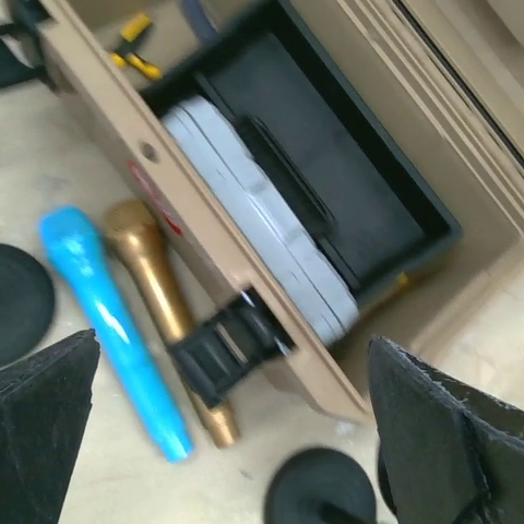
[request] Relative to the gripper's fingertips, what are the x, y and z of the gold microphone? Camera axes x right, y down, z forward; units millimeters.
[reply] (-100, -52, 260)
